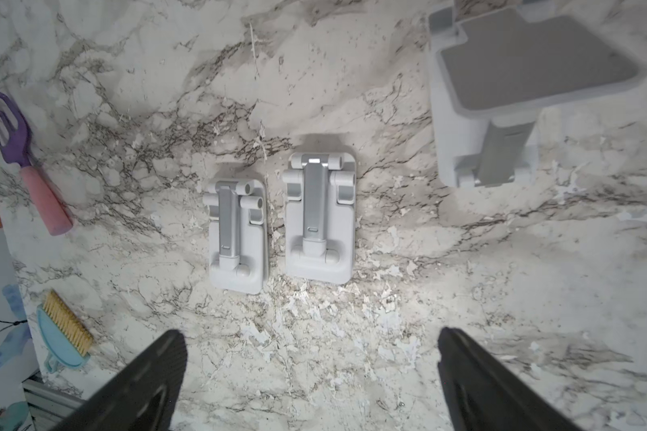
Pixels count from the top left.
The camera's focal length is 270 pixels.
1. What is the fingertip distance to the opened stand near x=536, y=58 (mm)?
approx 155 mm
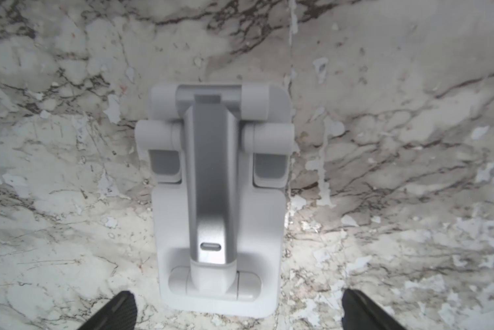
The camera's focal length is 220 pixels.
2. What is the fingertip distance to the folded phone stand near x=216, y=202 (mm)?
approx 43 mm
